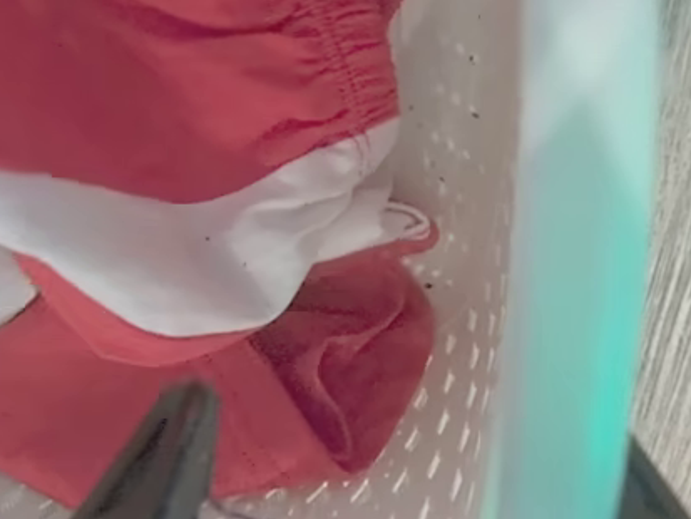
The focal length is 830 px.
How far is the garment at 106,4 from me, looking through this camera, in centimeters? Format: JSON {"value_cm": 16.7}
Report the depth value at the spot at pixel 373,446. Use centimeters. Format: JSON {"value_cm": 22.5}
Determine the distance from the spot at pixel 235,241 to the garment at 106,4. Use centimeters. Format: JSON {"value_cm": 5.5}
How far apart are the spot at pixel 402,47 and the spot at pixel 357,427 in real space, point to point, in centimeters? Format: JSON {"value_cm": 10.1}
